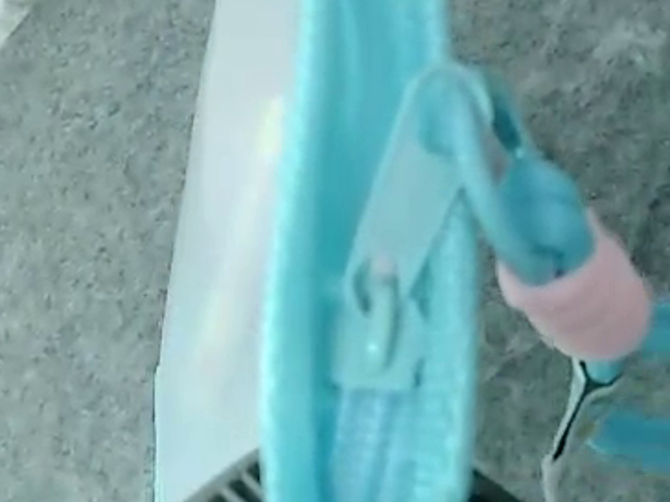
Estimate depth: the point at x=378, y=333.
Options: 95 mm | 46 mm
95 mm

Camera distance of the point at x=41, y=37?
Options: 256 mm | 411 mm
411 mm

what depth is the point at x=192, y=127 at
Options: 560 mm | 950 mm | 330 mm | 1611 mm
330 mm

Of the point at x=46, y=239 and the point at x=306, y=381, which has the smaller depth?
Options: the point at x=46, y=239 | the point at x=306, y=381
the point at x=306, y=381

